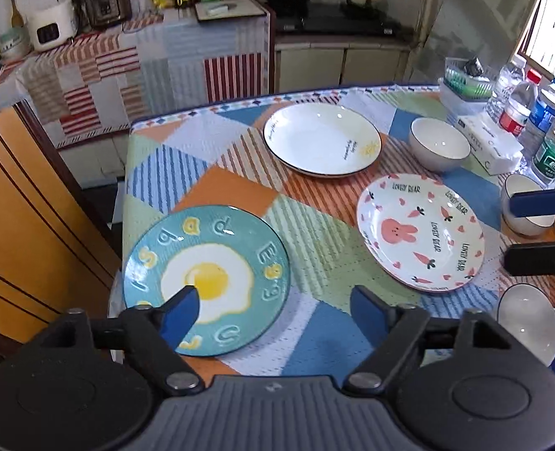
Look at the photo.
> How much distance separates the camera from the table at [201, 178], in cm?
~48.4 centimetres
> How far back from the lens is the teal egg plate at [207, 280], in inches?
~14.5 inches
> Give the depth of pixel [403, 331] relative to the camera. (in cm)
~8.4 centimetres
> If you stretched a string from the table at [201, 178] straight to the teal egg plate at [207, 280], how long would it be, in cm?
~18.6 centimetres
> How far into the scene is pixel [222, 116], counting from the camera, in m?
~0.588 metres
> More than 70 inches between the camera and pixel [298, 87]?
no
